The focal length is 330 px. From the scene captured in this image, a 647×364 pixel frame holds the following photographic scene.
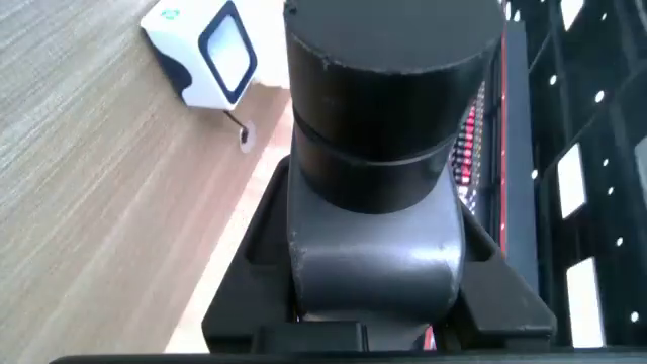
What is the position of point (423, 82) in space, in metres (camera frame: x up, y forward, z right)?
(0.014, 0.047, 0.014)

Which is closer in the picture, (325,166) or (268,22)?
(325,166)

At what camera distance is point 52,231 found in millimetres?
276

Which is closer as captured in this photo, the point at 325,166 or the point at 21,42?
the point at 325,166

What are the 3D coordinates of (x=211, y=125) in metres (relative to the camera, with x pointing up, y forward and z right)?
(0.079, 0.474, -0.158)

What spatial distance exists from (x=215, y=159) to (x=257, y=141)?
14.0 cm

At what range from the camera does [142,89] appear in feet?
1.104

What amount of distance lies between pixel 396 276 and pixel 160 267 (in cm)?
43.1

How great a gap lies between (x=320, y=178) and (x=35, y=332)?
1.154 ft

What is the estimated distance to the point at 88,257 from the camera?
0.317 m

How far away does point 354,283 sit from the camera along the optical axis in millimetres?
70

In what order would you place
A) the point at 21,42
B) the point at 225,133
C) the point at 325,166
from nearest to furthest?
the point at 325,166 → the point at 21,42 → the point at 225,133

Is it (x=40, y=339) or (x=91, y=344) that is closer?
(x=40, y=339)

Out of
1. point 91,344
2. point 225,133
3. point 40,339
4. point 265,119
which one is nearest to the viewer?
point 40,339

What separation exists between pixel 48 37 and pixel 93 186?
128mm

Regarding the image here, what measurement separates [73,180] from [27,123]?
0.060 meters

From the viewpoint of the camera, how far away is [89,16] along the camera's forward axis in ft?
0.880

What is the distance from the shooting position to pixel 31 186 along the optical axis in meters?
0.253

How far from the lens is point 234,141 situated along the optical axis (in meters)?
0.546

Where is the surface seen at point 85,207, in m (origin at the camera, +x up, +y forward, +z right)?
(-0.025, 0.302, -0.218)

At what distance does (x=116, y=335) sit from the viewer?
0.375 metres

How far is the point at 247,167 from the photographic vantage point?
618 mm
